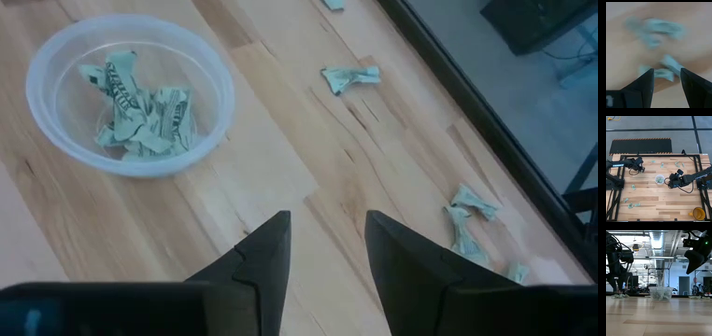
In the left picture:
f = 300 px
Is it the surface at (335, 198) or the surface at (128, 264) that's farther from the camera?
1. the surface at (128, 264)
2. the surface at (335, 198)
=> 2.
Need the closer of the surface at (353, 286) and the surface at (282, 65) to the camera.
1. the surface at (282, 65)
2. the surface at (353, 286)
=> 2.
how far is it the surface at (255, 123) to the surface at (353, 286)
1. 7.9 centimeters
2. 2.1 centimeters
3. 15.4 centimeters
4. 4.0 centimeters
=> 3.
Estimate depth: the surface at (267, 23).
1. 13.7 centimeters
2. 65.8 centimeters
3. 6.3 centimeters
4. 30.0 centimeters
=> 4.
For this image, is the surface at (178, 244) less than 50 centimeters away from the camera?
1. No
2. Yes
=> 2.
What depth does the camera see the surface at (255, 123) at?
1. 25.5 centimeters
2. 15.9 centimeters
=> 1.
